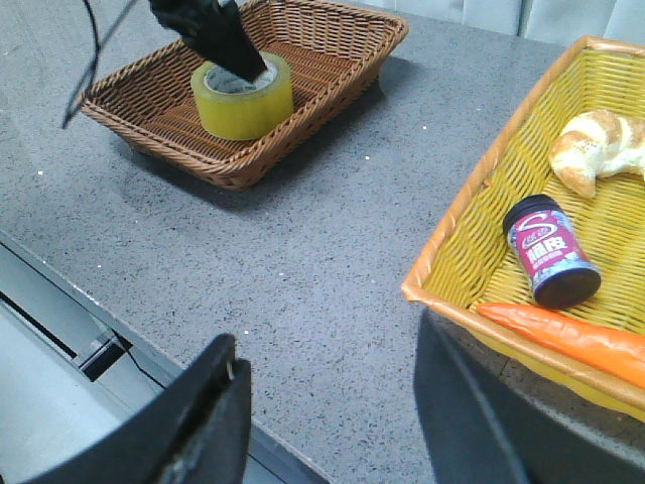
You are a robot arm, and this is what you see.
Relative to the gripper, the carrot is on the right.
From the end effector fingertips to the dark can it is 11.2 inches.
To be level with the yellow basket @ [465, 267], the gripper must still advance 9.7 inches.
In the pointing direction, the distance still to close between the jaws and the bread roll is 13.5 inches.
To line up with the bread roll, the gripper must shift right.
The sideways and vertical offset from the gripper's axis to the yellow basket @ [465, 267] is 4.2 inches to the right and 3.5 inches down.
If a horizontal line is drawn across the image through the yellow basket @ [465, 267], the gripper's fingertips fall below it.
